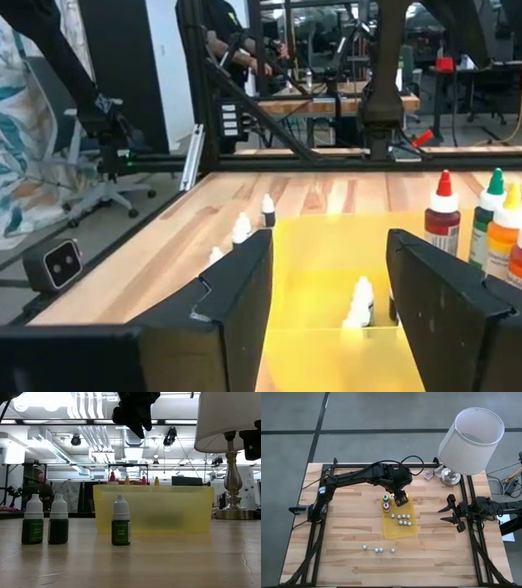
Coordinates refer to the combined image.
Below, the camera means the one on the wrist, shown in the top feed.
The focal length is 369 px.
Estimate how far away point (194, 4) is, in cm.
68.9
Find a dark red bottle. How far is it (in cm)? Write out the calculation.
Position in the image: (443, 216)
Edge pixels: (425, 210), (458, 213)
Size in pixels = sqrt((458 - 425)^2 + (213 - 210)^2) = 33 px
Actual size ≈ 3.2 cm
Depth = focal length * actual size / size in pixels = 369 * 3.2 / 33 = 35.8 cm
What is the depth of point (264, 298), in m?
0.089
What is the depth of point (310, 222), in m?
0.410
